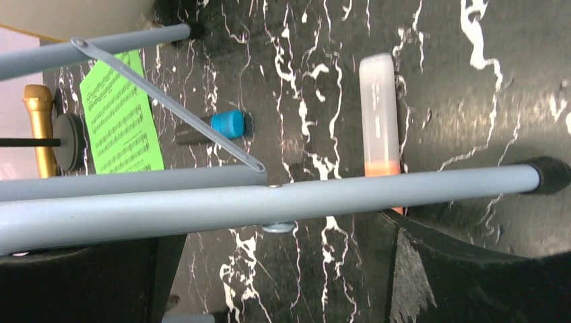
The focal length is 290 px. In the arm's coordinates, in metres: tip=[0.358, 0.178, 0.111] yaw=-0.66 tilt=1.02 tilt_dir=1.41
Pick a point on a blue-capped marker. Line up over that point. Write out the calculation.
Blue-capped marker: at (227, 122)
Spot straight below the gripper: (270, 199)
Error right in the picture ≈ -0.118 m
Error up in the picture ≈ 0.054 m
Picture right, in the arm's axes = (cos(yaw), sin(yaw)) = (cos(-0.66), sin(-0.66)) = (0.790, -0.613)
Picture up, in the arm's axes = (-sin(yaw), cos(yaw)) = (0.613, 0.790)
Move = error right × picture right + error up × picture up = -0.118 × (0.790, -0.613) + 0.054 × (0.613, 0.790) = (-0.060, 0.115) m
Goal = tip + move = (0.358, 0.178) + (-0.060, 0.115) = (0.298, 0.293) m
Distance to move = √((-0.060)² + 0.115²) = 0.130 m
Lined up to begin with (within 0.02 m)? 0.130 ≥ 0.02, so no
